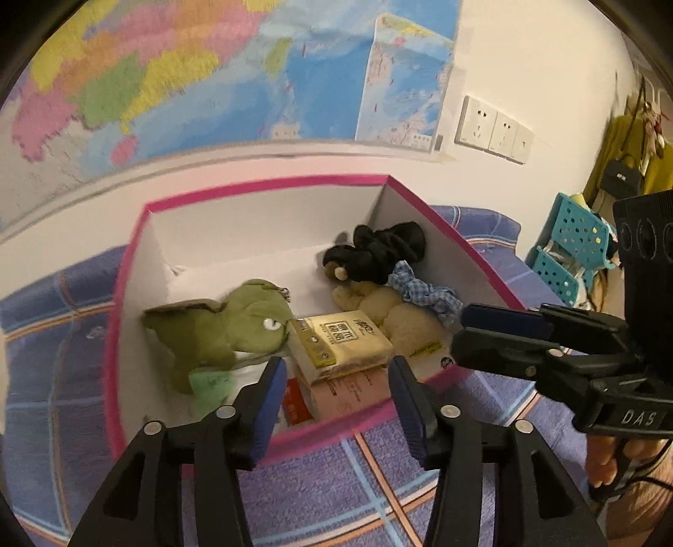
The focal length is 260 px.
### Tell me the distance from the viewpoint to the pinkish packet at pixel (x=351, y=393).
Roughly 0.186 meters.

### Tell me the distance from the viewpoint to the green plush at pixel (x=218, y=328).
Roughly 0.182 meters.

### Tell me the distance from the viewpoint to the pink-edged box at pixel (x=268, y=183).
Roughly 0.251 meters.

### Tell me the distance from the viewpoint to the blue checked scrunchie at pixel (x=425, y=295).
Roughly 0.222 meters.

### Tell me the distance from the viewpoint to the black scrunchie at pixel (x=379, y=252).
Roughly 0.252 meters.

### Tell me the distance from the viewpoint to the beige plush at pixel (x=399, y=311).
Roughly 0.227 meters.

